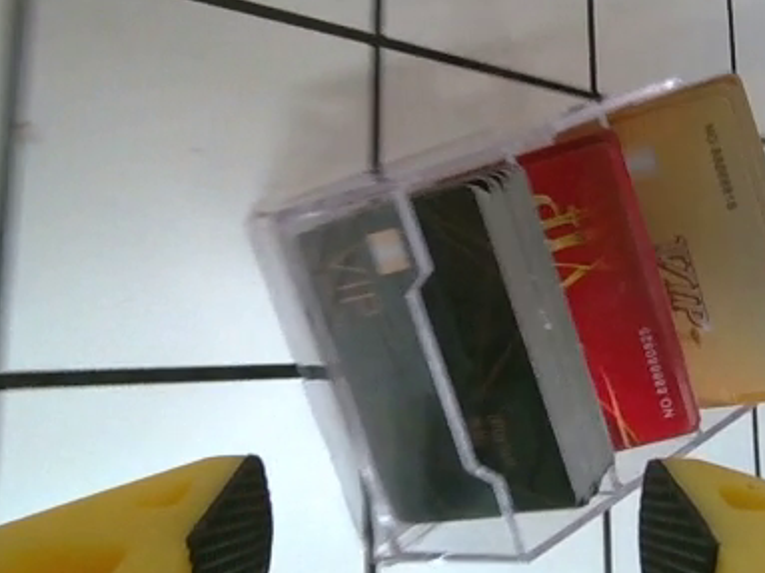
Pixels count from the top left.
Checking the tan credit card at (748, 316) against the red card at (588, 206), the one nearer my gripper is the red card.
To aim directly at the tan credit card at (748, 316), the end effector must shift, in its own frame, down.
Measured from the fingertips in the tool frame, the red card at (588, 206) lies 3.7 cm to the right, 2.4 cm down and 12.5 cm forward.
